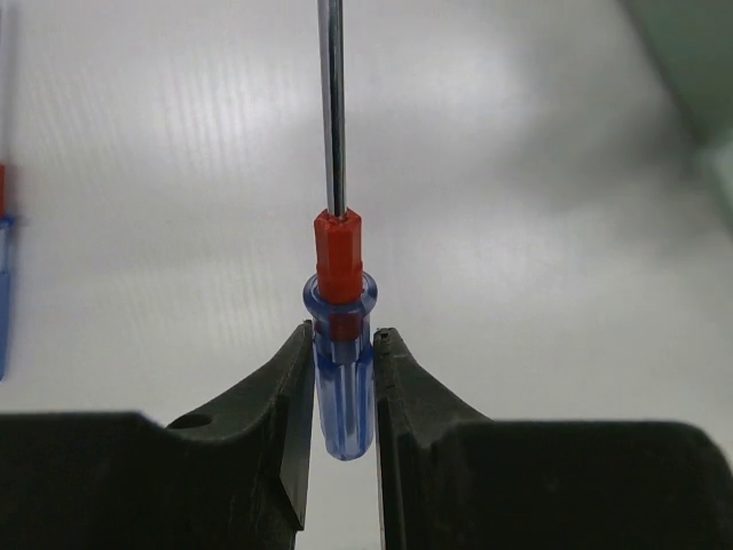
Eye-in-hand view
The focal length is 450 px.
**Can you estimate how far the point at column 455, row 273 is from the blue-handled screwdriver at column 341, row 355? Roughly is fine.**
The blue-handled screwdriver at column 341, row 355 and the point at column 455, row 273 sit about 14 centimetres from each other.

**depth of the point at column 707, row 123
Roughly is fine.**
The point at column 707, row 123 appears at a camera distance of 23 centimetres.

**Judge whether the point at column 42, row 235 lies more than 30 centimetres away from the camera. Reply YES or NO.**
NO

